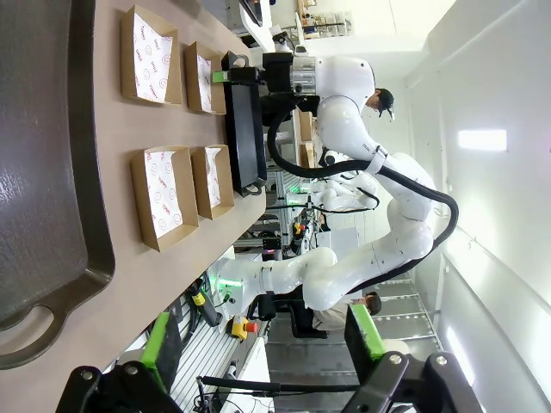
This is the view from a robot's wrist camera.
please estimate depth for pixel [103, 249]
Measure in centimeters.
Approximately 31.7 centimeters.
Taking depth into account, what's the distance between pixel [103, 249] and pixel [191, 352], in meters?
Approximately 0.607 meters.
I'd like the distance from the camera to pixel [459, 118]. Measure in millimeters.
Approximately 3069 millimeters.
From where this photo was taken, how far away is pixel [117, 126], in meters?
Approximately 0.389 meters.
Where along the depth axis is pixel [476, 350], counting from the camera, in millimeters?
Approximately 2809 millimeters.
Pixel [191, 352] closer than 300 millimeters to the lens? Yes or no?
No.
